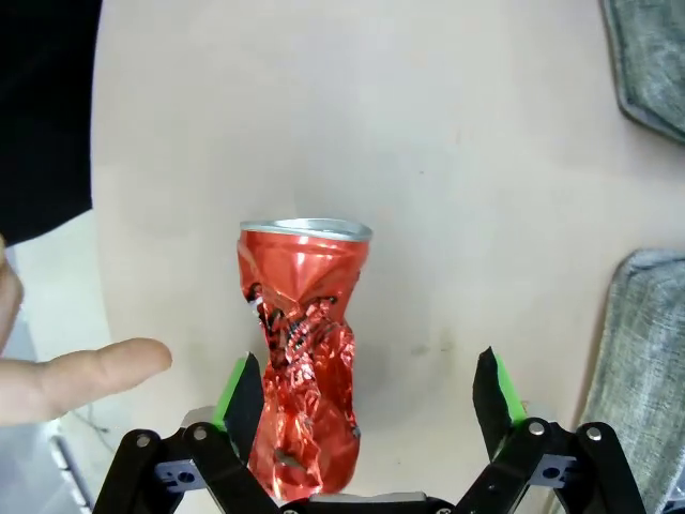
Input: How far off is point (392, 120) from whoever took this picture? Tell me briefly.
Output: Maybe 7 in.
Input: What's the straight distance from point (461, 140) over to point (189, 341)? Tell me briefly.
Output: About 7 in apart.
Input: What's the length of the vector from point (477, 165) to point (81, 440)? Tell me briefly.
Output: Somewhere around 72 in.
